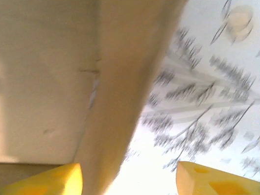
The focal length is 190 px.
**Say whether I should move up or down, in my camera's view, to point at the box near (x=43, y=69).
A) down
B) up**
B)

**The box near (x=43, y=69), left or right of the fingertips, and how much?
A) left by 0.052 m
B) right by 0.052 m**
A)

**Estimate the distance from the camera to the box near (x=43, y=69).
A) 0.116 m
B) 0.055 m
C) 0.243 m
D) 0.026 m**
A)

